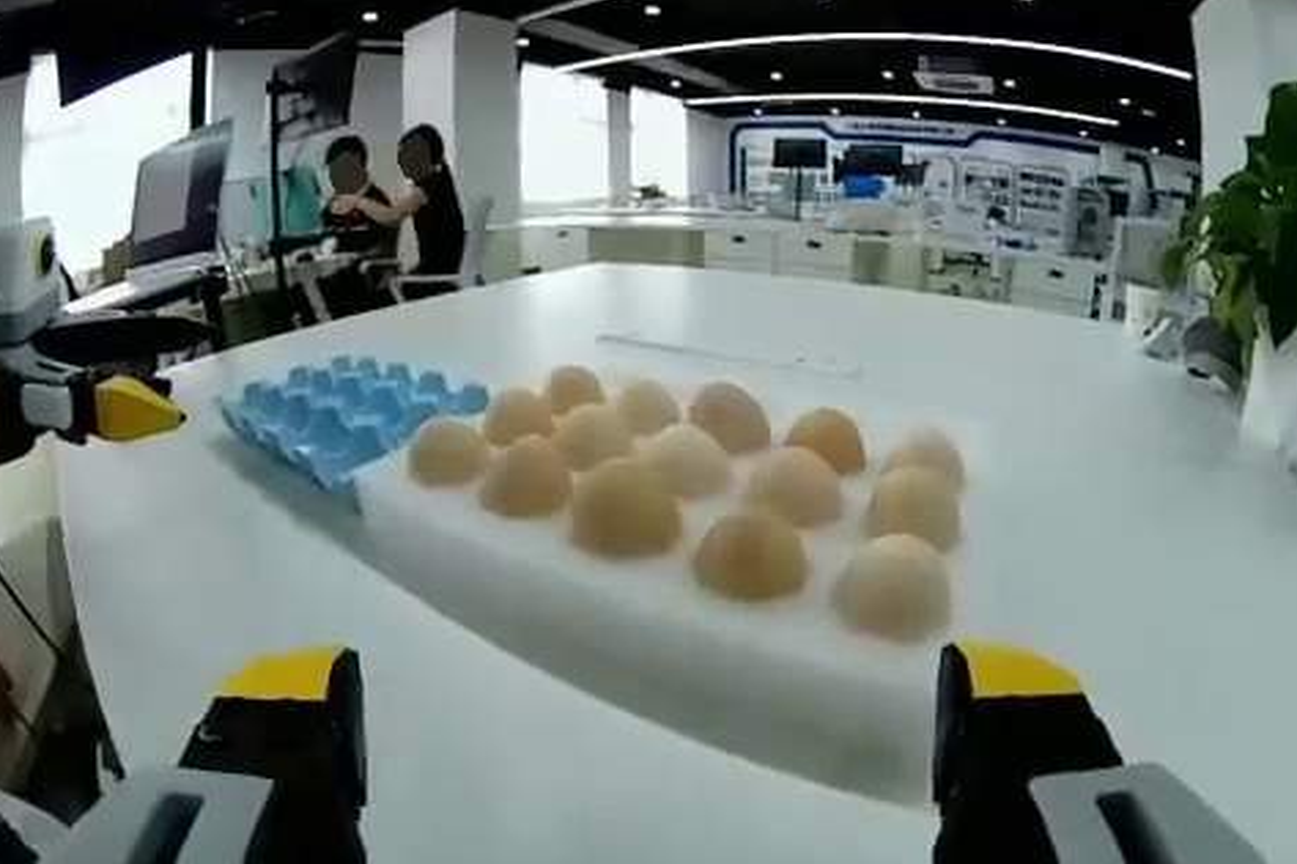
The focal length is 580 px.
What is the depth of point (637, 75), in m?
6.18
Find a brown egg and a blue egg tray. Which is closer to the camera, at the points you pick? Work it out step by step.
Brown egg: pixel (823, 432), depth ≈ 28.0 cm
Blue egg tray: pixel (330, 418), depth ≈ 34.2 cm
Depths: 28.0 < 34.2
Answer: brown egg
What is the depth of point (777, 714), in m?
0.16
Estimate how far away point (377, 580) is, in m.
0.24
